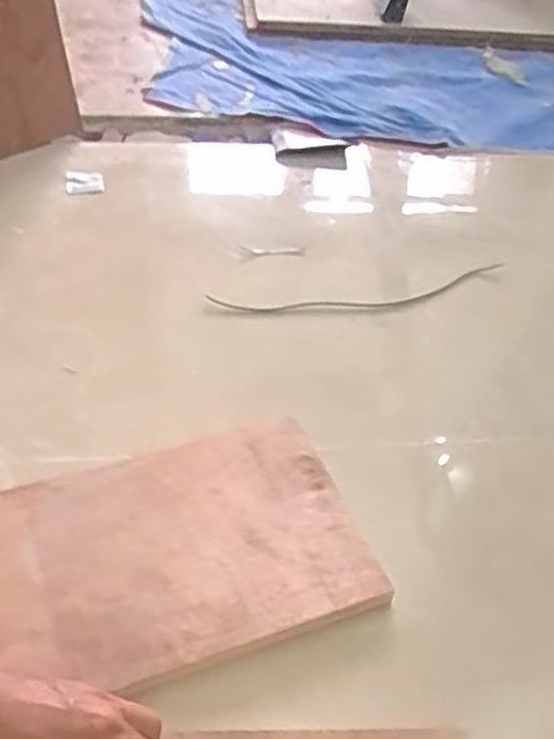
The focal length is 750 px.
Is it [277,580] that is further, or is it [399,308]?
[399,308]

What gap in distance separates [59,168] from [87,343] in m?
0.361

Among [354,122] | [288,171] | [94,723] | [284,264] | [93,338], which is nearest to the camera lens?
[94,723]

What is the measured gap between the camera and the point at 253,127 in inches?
47.18

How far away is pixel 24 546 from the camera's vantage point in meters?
0.600

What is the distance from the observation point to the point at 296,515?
2.136 feet

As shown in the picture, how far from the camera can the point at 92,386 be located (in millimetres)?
766

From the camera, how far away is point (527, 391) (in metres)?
0.813

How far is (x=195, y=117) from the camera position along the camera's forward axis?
1217 mm

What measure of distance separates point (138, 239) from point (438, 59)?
0.761m

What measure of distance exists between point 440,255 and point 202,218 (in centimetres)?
32.8

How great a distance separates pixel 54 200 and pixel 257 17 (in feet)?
2.360

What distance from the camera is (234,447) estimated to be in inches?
27.64

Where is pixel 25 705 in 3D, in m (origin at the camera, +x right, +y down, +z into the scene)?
(-0.141, 0.188, 0.420)

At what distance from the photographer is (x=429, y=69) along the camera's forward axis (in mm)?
1390

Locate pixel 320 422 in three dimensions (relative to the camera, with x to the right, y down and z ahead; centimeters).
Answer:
(4.5, 5.4, 75.9)

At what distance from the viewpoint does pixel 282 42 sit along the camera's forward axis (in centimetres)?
143.5

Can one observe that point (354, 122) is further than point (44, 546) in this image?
Yes

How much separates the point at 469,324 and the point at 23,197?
60.6cm

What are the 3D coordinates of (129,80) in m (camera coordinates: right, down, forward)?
(-0.252, -0.493, 1.277)

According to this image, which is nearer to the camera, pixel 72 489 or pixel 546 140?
pixel 72 489

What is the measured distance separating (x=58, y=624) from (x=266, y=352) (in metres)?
0.384

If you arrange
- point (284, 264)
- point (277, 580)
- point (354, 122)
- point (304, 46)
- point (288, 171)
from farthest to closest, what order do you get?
point (304, 46) → point (354, 122) → point (288, 171) → point (284, 264) → point (277, 580)
